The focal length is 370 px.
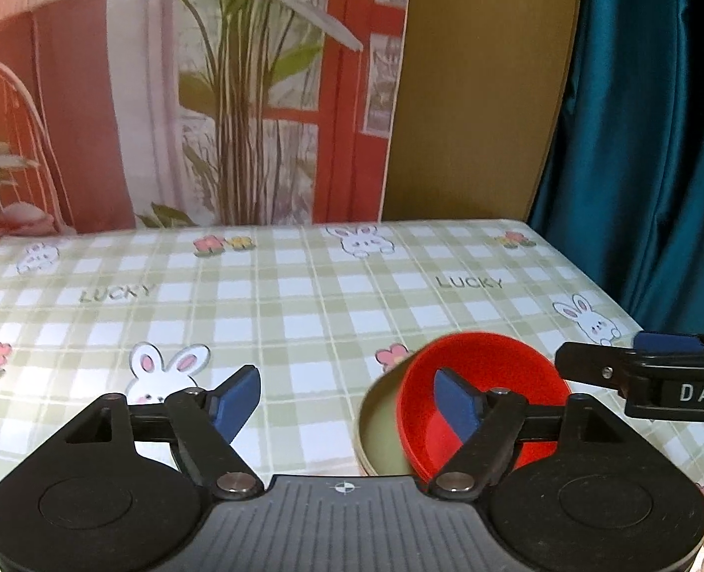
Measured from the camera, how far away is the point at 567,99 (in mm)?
539

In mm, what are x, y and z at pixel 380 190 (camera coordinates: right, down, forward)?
(46, -151, 579)

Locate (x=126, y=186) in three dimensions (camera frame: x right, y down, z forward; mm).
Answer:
(-340, -151, 476)

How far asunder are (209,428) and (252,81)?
47.3 cm

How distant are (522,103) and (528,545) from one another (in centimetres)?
66.6

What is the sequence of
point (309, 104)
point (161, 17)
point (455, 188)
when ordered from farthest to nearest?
point (455, 188), point (309, 104), point (161, 17)

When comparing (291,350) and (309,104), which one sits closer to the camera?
(291,350)

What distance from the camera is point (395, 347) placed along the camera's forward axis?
1.156 feet

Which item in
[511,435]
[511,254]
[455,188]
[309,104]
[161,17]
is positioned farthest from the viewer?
[455,188]

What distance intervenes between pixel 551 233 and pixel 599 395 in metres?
0.424

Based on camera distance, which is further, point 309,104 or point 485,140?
point 485,140

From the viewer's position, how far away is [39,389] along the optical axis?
240 mm

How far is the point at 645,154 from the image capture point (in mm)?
449

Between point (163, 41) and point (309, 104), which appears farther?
point (309, 104)

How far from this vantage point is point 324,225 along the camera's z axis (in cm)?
55.3

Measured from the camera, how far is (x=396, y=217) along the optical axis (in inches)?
24.88

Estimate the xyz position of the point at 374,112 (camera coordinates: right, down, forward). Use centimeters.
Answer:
(3.3, -25.2, 49.9)

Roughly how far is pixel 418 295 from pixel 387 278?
4.5cm

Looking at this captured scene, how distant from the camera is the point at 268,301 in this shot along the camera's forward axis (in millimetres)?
388

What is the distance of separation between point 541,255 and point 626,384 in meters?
0.457

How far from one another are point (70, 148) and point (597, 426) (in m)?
0.618

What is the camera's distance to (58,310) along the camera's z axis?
1.054 feet

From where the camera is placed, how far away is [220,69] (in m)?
0.405
